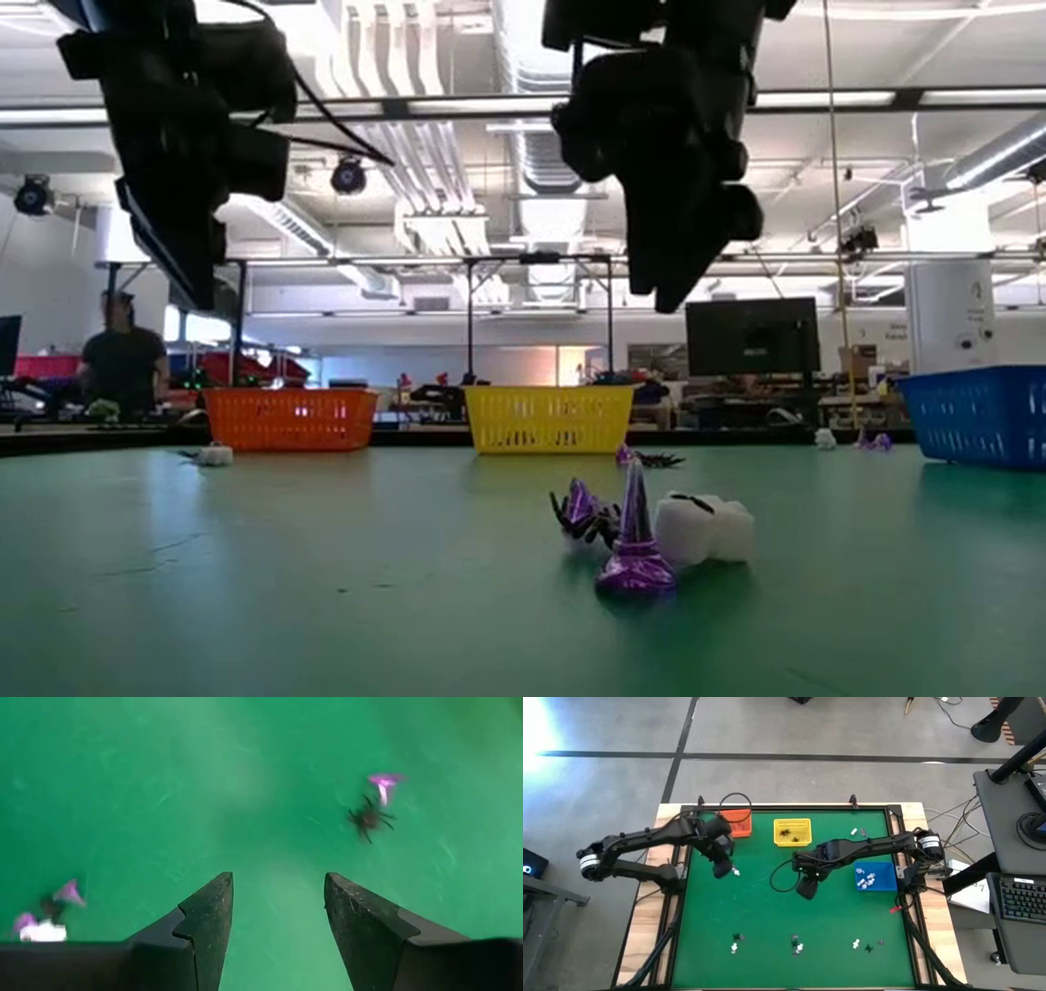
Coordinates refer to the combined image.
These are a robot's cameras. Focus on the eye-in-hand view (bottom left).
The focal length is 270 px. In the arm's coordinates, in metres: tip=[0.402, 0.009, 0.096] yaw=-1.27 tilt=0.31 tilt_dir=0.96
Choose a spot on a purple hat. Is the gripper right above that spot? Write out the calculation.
Purple hat: pixel (383, 781)
Where the gripper would land: (298, 852)
Offset right in the image ≈ 0.058 m
Offset up in the image ≈ 0.052 m
Image right, in the arm's axes = (cos(yaw), sin(yaw)) = (cos(-1.27), sin(-1.27)) = (0.296, -0.955)
Image up, in the arm's axes = (-sin(yaw), cos(yaw)) = (0.955, 0.296)
Move = offset right * image right + offset up * image up = 0.058 * (0.296, -0.955) + 0.052 * (0.955, 0.296) = (0.067, -0.040) m
New position = tip + move = (0.402, 0.009) + (0.067, -0.040) = (0.469, -0.031) m
Length of the move = sqrt(0.067^2 + (-0.040)^2) = 0.078 m
Lined up (within 0.02 m)? 0.078 >= 0.02, so no
